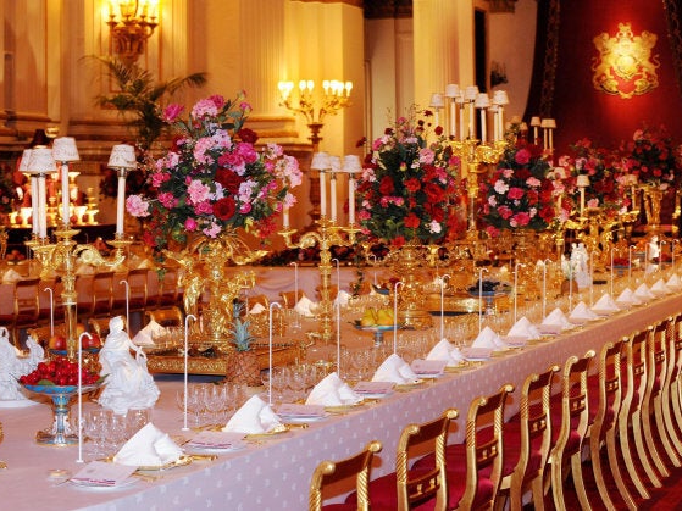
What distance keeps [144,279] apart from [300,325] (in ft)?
18.0

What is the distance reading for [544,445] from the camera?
601 centimetres

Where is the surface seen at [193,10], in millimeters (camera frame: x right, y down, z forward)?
(-2127, -3533, 19927)

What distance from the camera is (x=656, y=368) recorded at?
28.5 feet

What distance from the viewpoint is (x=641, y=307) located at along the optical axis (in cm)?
976

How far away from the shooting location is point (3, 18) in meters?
16.8

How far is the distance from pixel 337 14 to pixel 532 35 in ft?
15.5

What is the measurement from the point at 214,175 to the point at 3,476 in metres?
2.15

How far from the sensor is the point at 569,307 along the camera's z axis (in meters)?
9.37

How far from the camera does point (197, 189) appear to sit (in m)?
5.90

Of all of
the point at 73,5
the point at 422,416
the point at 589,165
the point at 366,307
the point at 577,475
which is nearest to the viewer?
the point at 422,416

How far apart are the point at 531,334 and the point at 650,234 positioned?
7859mm

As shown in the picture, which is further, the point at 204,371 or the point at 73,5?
the point at 73,5

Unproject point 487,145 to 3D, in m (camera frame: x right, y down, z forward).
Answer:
(1.05, -0.79, 9.94)

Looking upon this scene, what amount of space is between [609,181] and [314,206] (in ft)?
23.7

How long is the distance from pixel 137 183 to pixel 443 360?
9.63 m

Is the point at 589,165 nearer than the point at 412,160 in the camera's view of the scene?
No

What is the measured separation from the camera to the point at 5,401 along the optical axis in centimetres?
549

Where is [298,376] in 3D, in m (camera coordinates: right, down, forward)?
(-0.17, 0.48, 5.54)

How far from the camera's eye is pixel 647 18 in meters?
22.9

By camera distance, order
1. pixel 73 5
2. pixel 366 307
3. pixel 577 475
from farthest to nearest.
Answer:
pixel 73 5
pixel 366 307
pixel 577 475

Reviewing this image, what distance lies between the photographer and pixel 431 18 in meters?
18.3

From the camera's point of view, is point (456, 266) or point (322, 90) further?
point (322, 90)
